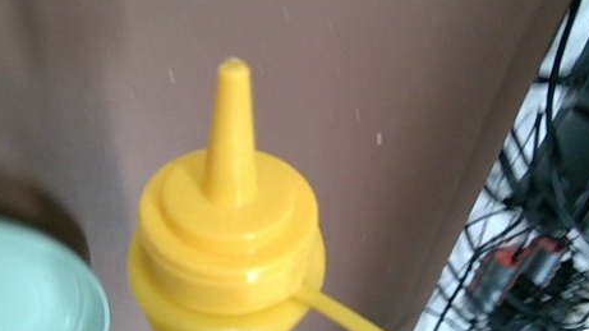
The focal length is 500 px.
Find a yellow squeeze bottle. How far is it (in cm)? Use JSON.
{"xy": [228, 242], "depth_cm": 9.6}
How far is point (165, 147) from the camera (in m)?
0.300
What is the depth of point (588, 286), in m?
0.578
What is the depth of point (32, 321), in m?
0.321
